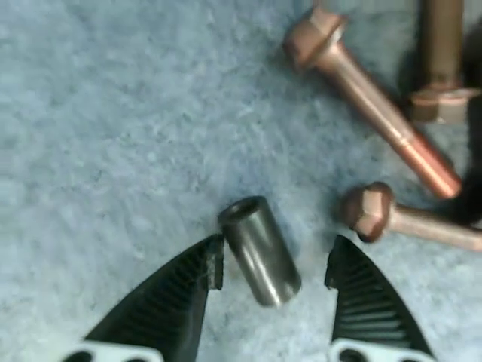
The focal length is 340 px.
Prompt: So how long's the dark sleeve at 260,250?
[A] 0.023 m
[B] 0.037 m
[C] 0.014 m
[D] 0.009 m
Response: B

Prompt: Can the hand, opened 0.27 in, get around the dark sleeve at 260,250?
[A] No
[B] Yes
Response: A

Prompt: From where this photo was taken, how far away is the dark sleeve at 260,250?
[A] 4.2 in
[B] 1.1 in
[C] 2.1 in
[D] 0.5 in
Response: A

